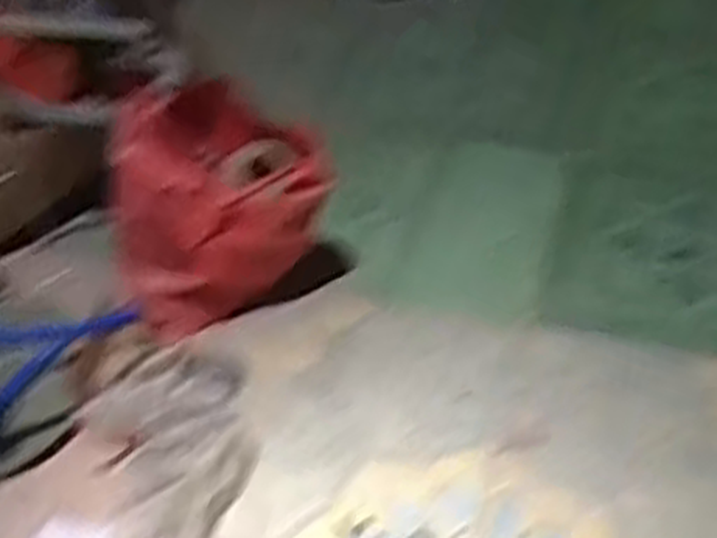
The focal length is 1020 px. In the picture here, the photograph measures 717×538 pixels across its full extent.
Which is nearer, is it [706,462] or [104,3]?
[706,462]

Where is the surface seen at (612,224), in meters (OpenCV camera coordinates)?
(0.359, -0.063, 1.439)

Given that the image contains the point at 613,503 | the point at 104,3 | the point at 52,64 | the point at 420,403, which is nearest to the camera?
the point at 613,503

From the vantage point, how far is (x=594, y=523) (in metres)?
1.100

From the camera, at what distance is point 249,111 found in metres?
1.227

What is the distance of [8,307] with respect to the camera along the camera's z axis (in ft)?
4.749

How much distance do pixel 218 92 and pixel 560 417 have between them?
549mm

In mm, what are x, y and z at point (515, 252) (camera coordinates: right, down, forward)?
(224, -23, 1454)

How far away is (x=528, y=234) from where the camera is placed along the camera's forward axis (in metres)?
1.439

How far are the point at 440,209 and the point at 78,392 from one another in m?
0.561

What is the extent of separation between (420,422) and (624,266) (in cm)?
39.2

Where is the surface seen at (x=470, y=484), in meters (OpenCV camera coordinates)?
(0.128, 0.245, 1.162)

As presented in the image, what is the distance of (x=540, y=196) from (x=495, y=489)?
18.32 inches

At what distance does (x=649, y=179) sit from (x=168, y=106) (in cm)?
69.6

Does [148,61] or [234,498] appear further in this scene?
[148,61]

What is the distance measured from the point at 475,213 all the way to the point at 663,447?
459 mm

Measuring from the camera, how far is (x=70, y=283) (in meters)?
1.476

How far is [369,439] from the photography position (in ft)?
4.045

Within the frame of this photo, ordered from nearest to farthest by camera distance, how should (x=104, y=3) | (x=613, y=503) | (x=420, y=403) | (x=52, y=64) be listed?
(x=613, y=503), (x=420, y=403), (x=52, y=64), (x=104, y=3)

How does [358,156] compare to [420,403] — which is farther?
[358,156]

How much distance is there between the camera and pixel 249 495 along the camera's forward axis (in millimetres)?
1170

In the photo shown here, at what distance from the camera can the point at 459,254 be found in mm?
1467

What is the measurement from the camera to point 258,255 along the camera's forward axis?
1316mm
